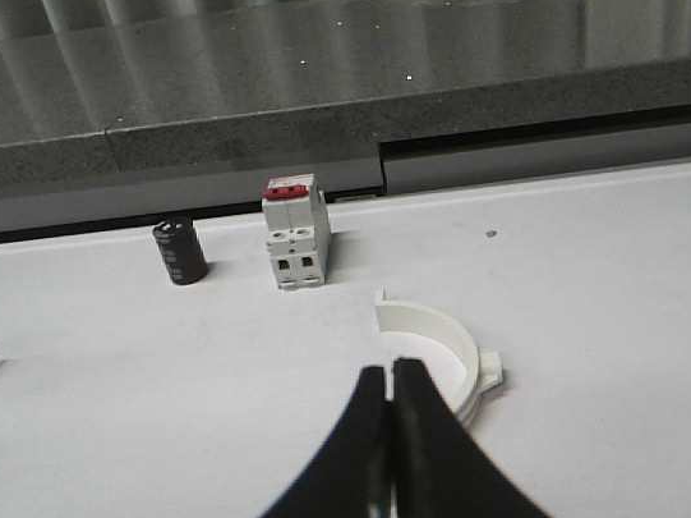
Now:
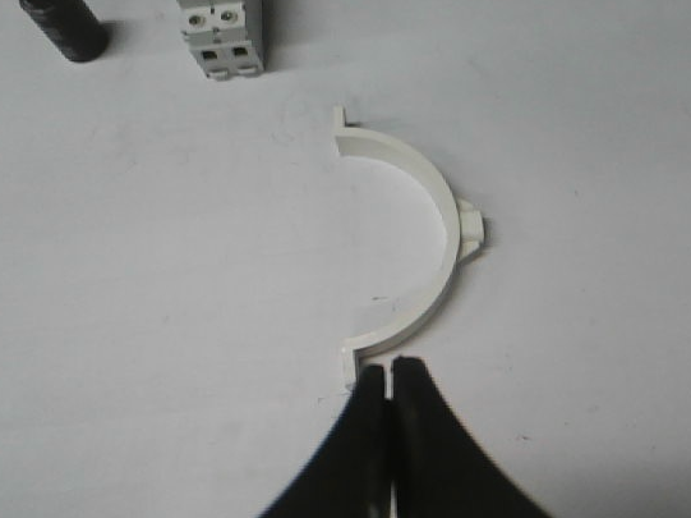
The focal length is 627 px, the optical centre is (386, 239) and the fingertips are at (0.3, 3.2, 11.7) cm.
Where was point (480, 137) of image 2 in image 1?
[500, 316]
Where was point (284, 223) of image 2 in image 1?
[326, 376]
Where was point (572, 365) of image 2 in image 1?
[595, 478]
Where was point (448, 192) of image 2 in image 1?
[471, 342]
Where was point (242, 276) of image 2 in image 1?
[283, 414]
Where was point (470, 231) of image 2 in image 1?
[489, 365]
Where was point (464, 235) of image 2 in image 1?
[483, 369]
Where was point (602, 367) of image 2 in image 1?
[624, 480]
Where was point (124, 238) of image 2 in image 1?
[188, 389]
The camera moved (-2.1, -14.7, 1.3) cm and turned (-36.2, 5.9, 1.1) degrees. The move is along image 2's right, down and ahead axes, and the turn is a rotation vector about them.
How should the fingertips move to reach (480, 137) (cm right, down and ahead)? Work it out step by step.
Match in image 1: (500, 316)
Lens distortion: small
Without the rotation = (500, 316) rotated by (36.2, -5.9, -1.1) degrees = (440, -112)
Shift in y = -112 - 137 = -249 px
Pixels from centre = -112 - 239 = -351 px
Depth = (focal length × move down - pixels from centre × move ahead) / shift = (627 × (-14.7) - (-351) × 1.3) / (-249) = (-9216.9 - (-456.3)) / (-249) = -8760.6 / (-249) = 35.2 cm
Right of the camera = (x - centre x) × depth / focal length = (480 - 386) × 35.2 / 627 = 5.3 cm
Down from the camera = (y - centre y) × depth / focal length = (137 - 239) × 35.2 / 627 = -5.7 cm
From the fingertips = (right, down, depth) - fingertips = (5.3, -5.7, 35.2) - (0.3, 3.2, 11.7) = (5.0, -8.9, 23.5) cm
Would closing now pinch that exact spot? no
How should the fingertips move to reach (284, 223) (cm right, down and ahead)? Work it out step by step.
Match in image 1: (326, 376)
Lens distortion: small
Without the rotation = (326, 376) rotated by (36.2, -5.9, -1.1) degrees = (250, -38)
Shift in y = -38 - 223 = -261 px
Pixels from centre = -38 - 239 = -277 px
Depth = (focal length × move down - pixels from centre × move ahead) / shift = (627 × (-14.7) - (-277) × 1.3) / (-261) = (-9216.9 - (-360.1)) / (-261) = -8856.8 / (-261) = 33.9 cm
Right of the camera = (x - centre x) × depth / focal length = (284 - 386) × 33.9 / 627 = -5.5 cm
Down from the camera = (y - centre y) × depth / focal length = (223 - 239) × 33.9 / 627 = -0.9 cm
From the fingertips = (right, down, depth) - fingertips = (-5.5, -0.9, 33.9) - (0.3, 3.2, 11.7) = (-5.8, -4.1, 22.2) cm
Would closing now pinch that exact spot? no
